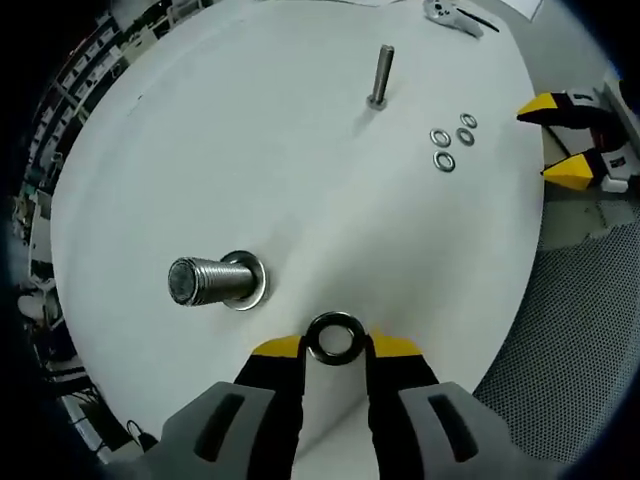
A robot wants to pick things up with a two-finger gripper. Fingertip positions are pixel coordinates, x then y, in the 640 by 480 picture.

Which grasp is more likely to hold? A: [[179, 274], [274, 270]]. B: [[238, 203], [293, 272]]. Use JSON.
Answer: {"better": "A", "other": "misses"}

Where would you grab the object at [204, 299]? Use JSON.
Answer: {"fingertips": [[190, 239], [264, 326]]}

